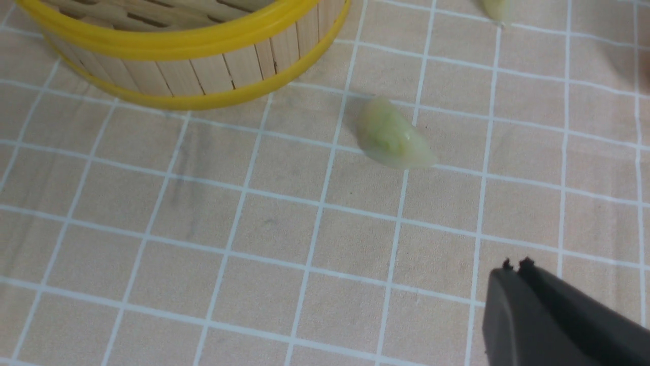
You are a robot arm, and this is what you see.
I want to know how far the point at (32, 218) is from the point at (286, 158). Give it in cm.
It's about 15.4 cm.
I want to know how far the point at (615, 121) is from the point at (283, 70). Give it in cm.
It's about 21.8 cm.
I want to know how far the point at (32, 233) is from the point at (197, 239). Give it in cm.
It's about 9.6 cm.
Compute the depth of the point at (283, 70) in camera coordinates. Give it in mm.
Approximately 293 mm.
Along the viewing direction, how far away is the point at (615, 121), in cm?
It's about 30.2 cm away.
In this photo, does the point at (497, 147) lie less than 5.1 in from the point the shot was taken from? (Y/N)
N
